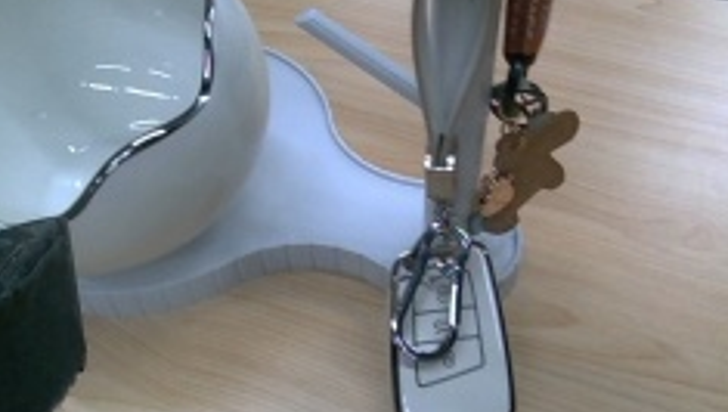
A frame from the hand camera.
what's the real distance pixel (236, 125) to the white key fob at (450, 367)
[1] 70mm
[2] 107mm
[2]
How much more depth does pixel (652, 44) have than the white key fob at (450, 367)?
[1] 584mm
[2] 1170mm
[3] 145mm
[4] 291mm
[3]
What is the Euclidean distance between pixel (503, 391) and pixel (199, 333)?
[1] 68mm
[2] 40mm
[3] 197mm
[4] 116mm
[4]
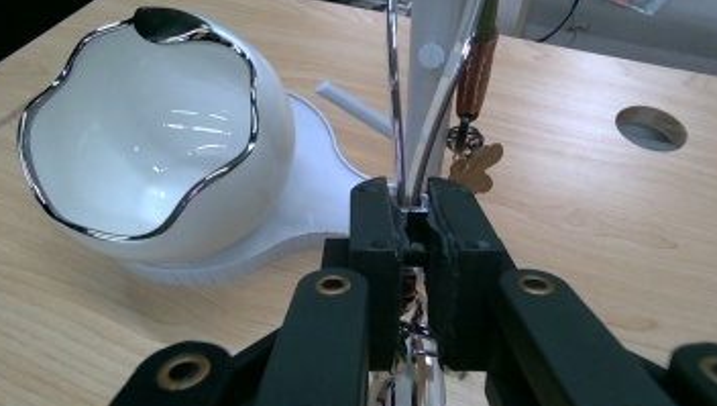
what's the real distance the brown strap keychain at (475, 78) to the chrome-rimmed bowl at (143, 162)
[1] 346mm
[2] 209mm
[2]
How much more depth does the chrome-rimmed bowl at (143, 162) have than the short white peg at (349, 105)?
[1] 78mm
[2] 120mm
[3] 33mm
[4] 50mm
[1]
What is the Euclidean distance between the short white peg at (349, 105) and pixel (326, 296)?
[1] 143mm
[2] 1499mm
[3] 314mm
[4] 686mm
[1]
